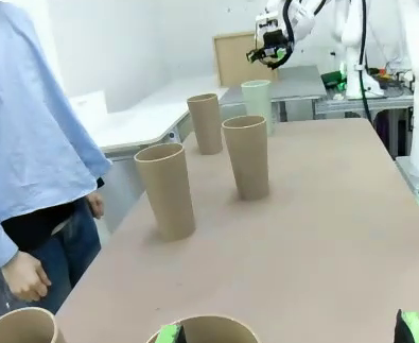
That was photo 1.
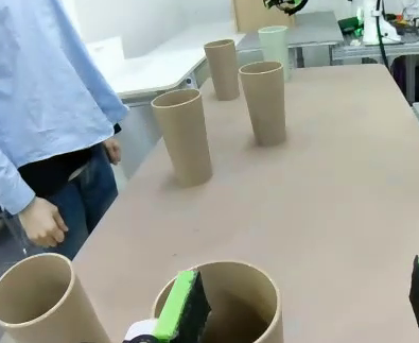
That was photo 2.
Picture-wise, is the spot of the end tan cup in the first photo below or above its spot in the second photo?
below
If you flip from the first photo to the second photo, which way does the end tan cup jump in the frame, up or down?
up
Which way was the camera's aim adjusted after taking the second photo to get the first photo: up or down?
up
